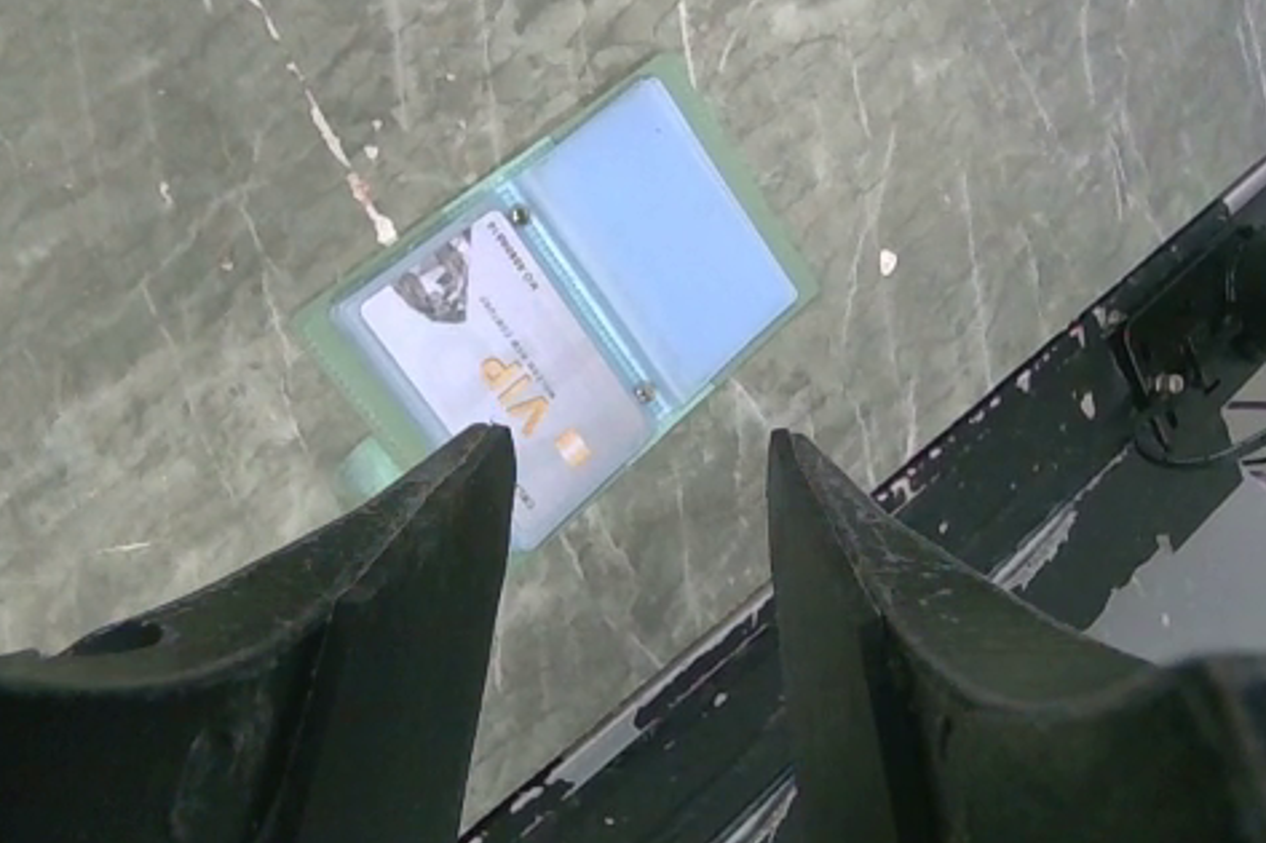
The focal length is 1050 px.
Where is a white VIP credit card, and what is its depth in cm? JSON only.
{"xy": [477, 327], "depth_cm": 31.9}
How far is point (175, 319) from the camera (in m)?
0.286
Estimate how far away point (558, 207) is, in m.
0.339
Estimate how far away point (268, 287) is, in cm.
29.9
